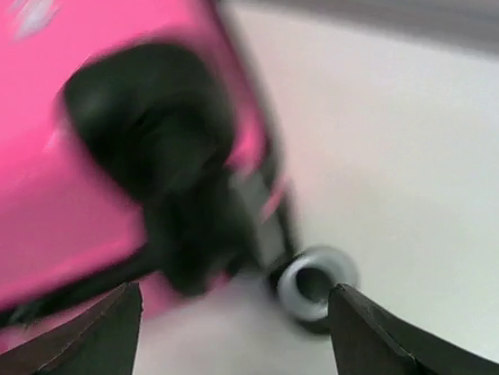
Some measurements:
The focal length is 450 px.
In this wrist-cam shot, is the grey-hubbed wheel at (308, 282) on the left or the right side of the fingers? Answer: Right for the grey-hubbed wheel at (308, 282).
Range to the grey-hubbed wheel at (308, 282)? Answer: Estimated at 12.0 inches.
